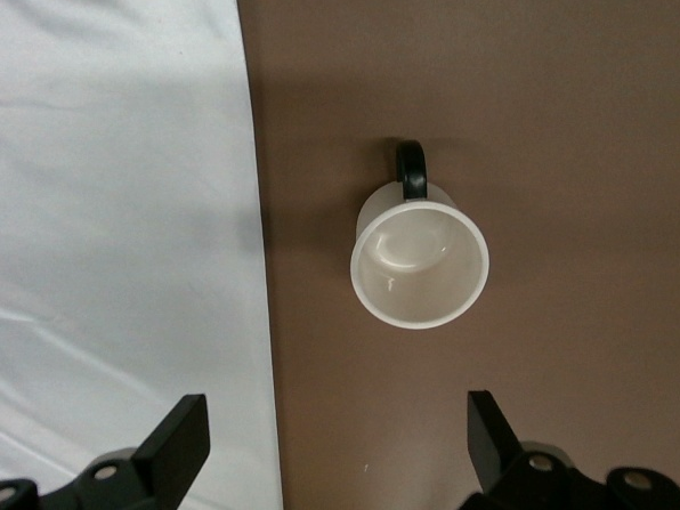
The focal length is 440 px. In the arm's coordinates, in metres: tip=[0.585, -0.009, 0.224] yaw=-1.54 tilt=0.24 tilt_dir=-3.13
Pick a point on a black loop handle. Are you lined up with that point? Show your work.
Black loop handle: pixel (409, 153)
Going straight down, the gripper lands at: (353, 213)
Gap right in the picture ≈ 0.041 m
Gap up in the picture ≈ 0.061 m
Picture right, in the arm's axes = (cos(yaw), sin(yaw)) = (cos(-1.54), sin(-1.54)) = (0.031, -1.000)
Picture up, in the arm's axes = (-sin(yaw), cos(yaw)) = (1.000, 0.031)
Move = gap right × picture right + gap up × picture up = 0.041 × (0.031, -1.000) + 0.061 × (1.000, 0.031) = (0.062, -0.039) m
New position = tip + move = (0.585, -0.009) + (0.062, -0.039) = (0.647, -0.048) m
Distance to move = √(0.062² + (-0.039)²) = 0.073 m
Lined up (within 0.02 m)? 0.073 ≥ 0.02, so no
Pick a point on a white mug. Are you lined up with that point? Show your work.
White mug: pixel (419, 264)
Going straight down, the gripper lands at: (353, 213)
Gap right in the picture ≈ 0.058 m
Gap up in the picture ≈ -0.047 m
Picture right, in the arm's axes = (cos(yaw), sin(yaw)) = (cos(-1.54), sin(-1.54)) = (0.031, -1.000)
Picture up, in the arm's axes = (-sin(yaw), cos(yaw)) = (1.000, 0.031)
Move = gap right × picture right + gap up × picture up = 0.058 × (0.031, -1.000) + (-0.047) × (1.000, 0.031) = (-0.045, -0.059) m
New position = tip + move = (0.585, -0.009) + (-0.045, -0.059) = (0.540, -0.068) m
Distance to move = √((-0.045)² + (-0.059)²) = 0.074 m
Lined up (within 0.02 m)? 0.074 ≥ 0.02, so no
